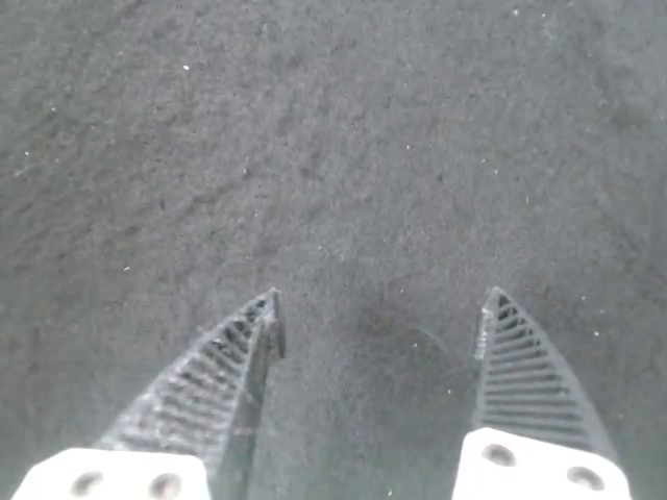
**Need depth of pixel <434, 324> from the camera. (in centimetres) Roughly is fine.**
16 cm

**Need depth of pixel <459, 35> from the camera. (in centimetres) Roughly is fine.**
18 cm

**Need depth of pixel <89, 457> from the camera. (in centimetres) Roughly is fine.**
8 cm

